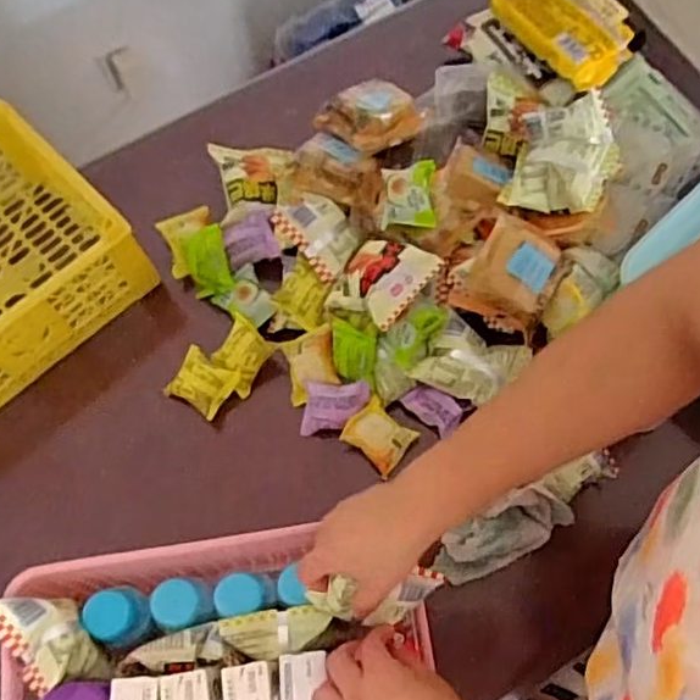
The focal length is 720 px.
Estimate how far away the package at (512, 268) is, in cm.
74.1
